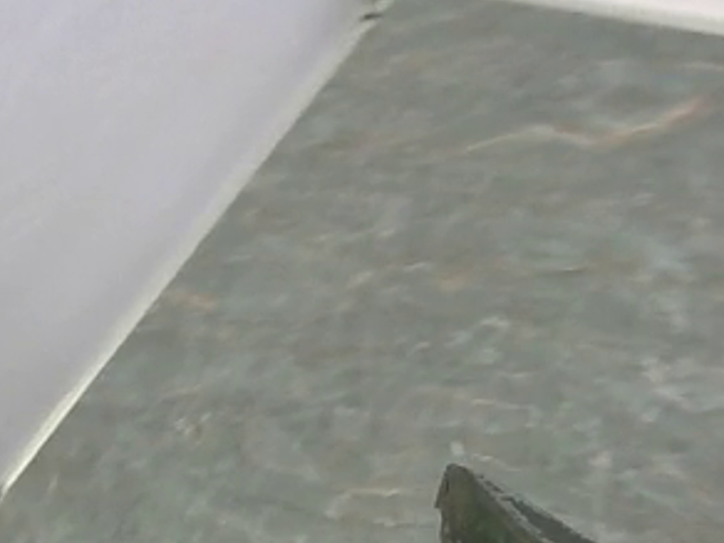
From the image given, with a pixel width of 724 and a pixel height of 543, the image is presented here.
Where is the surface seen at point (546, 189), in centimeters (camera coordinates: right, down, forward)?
(13.7, -6.1, 77.7)

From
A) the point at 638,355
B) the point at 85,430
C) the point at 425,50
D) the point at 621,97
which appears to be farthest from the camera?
the point at 425,50

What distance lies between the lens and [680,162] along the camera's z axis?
0.739 meters

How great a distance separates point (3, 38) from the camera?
79.1 centimetres

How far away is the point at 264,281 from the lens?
853 millimetres

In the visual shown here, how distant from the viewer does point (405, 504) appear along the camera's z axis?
2.207 ft

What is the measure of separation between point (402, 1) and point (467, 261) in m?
0.334

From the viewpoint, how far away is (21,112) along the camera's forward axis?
823 mm

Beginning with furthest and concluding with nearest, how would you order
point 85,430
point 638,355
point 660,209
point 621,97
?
point 85,430 > point 621,97 > point 660,209 > point 638,355

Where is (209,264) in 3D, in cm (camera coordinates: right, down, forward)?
(-14.3, -0.7, 89.7)

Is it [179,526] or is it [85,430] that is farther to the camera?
[85,430]

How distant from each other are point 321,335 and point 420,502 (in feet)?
0.579

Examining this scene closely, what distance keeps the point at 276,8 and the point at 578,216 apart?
16.01 inches

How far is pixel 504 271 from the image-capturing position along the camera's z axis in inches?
29.53

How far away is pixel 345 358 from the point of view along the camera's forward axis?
767 millimetres

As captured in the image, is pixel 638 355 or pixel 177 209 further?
pixel 177 209

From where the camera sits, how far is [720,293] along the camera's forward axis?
669 mm

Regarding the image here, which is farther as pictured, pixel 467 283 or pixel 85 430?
pixel 85 430

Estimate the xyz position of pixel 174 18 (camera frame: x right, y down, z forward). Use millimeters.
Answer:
(-175, -234, 907)

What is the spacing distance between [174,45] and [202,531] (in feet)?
1.495

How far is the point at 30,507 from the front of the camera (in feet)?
2.707

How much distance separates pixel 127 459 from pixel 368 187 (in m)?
0.314

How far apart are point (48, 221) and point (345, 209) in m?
0.275
